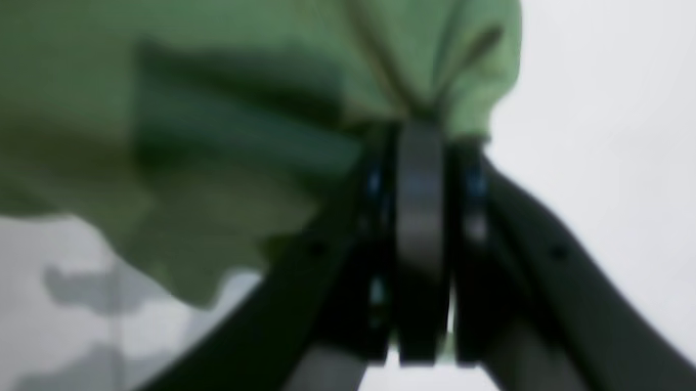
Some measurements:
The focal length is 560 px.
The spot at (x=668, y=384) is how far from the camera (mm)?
55 millimetres, roughly.
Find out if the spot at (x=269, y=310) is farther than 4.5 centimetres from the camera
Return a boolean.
true
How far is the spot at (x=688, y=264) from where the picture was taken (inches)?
I'd say 12 inches.
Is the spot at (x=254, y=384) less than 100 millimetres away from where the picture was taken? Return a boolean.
true
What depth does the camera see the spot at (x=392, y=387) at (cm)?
I'd say 29 centimetres.
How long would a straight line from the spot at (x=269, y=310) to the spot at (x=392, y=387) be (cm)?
roughly 23 centimetres
